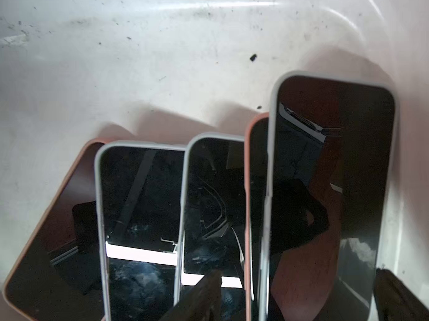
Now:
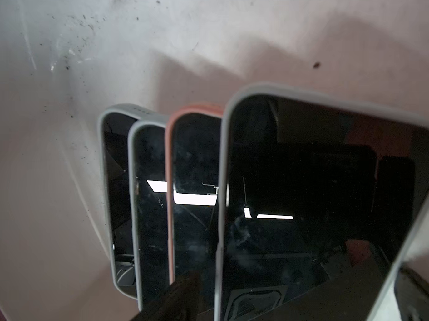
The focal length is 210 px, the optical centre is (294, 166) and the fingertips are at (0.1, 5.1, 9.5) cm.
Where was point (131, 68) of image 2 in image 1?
[78, 80]
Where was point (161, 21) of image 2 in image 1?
[129, 52]
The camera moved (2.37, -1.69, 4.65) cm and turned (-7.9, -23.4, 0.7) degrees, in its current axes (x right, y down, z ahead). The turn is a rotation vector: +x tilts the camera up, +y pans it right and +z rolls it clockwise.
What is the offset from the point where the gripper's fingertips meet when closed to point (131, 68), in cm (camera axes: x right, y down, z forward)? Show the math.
Match in image 1: (78, 80)
Lens distortion: small
Corrected for the turn = (78, 80) rotated by (7.9, 23.4, -0.7) degrees = (200, 73)
Disparity in x = 200 − 131 = 69 px
Pixels from centre = 200 − 294 = -94 px
Depth = (focal length × move right − pixels from centre × move ahead) ÷ disparity = (210 × 2.37 − (-94) × 4.65) ÷ 69 = (497.7 − (-437.1)) ÷ 69 = 934.8 ÷ 69 = 13.5 cm
Right of the camera ≈ -10.5 cm
Down from the camera ≈ -5.9 cm
From the fingertips = (right, down, depth) − fingertips = (-10.5, -5.9, 13.5) − (0.1, 5.1, 9.5) = (-10.6, -11.0, 4.0) cm
If I closed now, would that point be between the fingertips? no
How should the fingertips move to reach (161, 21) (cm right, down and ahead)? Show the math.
Match in image 1: (129, 52)
Lens distortion: small
Corrected for the turn = (129, 52) rotated by (7.9, 23.4, -0.7) degrees = (230, 41)
Disparity in x = 230 − 161 = 69 px
Pixels from centre = 230 − 294 = -64 px
Depth = (focal length × move right − pixels from centre × move ahead) ÷ disparity = (210 × 2.37 − (-64) × 4.65) ÷ 69 = (497.7 − (-297.6)) ÷ 69 = 795.3 ÷ 69 = 11.5 cm
Right of the camera ≈ -7.3 cm
Down from the camera ≈ -7.4 cm
From the fingertips = (right, down, depth) − fingertips = (-7.3, -7.4, 11.5) − (0.1, 5.1, 9.5) = (-7.4, -12.5, 2.0) cm
If I closed now, would that point be between the fingertips? no
